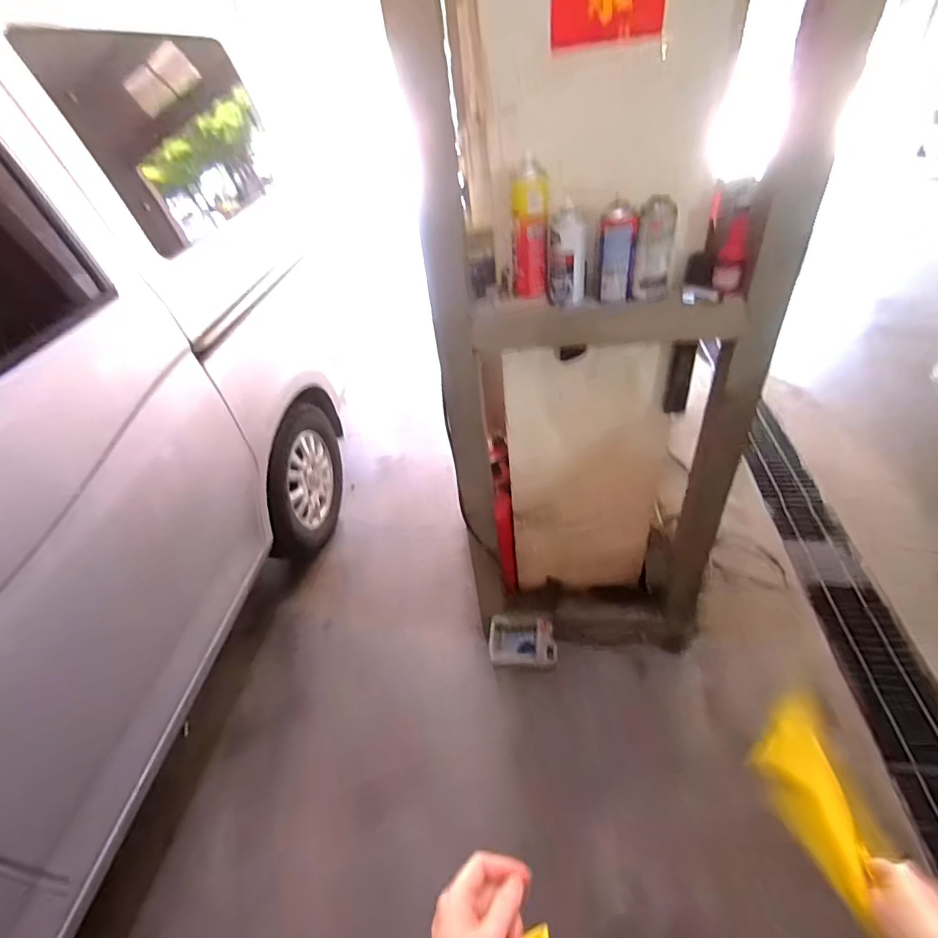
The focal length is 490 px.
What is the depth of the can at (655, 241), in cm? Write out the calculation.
Edge pixels: (660, 195), (650, 299)
Physical span ≈ 19.2 cm
Span in the image = √((660 − 650)² + (299 − 195)²) = 104 px
Depth = focal length × physical span ÷ span in the image = 490 × 19.2 ÷ 104 = 90.5 cm
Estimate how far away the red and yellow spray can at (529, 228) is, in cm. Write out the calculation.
Edge pixels: (529, 156), (529, 299)
Physical span ≈ 27.0 cm
Span in the image = 299 − 156 = 143 px
Depth = focal length × physical span ÷ span in the image = 490 × 27.0 ÷ 143 = 92.5 cm
